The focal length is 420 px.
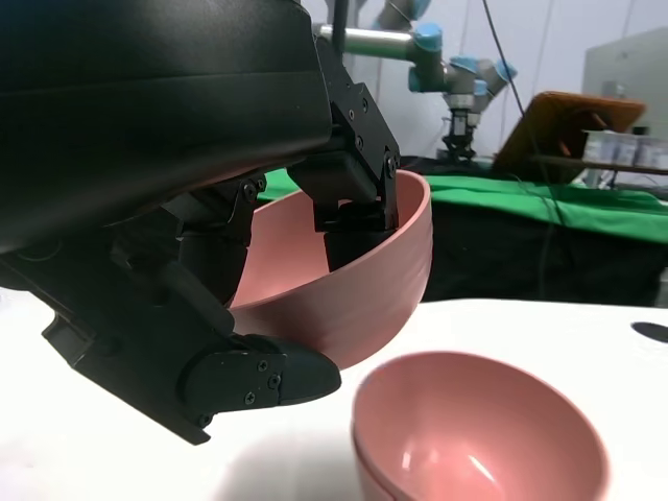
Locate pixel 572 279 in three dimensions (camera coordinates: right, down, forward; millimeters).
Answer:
(494, 61, 872)

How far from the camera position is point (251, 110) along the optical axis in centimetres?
7.7

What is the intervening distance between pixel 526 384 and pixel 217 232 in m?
0.21

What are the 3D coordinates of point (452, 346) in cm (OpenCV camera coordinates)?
(12.5, 10.6, 45.8)

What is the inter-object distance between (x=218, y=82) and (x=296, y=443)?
27.9 centimetres

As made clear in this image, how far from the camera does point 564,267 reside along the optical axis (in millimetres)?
864

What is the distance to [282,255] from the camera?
234 millimetres

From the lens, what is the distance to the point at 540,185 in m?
1.00

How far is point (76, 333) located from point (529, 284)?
2.970 feet

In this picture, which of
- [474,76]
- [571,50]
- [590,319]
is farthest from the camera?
[571,50]

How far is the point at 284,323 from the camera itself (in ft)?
0.43

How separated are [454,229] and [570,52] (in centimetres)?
174.9

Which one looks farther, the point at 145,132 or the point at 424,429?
the point at 424,429

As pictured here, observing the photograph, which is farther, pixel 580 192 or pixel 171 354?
pixel 580 192

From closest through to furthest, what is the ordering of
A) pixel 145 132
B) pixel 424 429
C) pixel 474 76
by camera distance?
pixel 145 132, pixel 424 429, pixel 474 76

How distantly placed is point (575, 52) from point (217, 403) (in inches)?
96.95

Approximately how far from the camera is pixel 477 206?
2.702ft

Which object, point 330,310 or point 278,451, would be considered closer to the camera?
point 330,310

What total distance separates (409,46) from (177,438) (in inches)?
45.17

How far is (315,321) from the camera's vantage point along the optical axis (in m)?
0.14

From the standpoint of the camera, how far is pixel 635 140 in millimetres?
865

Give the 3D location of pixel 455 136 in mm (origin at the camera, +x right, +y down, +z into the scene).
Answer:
(356, -352, 1270)

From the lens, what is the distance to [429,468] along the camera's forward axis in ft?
0.83
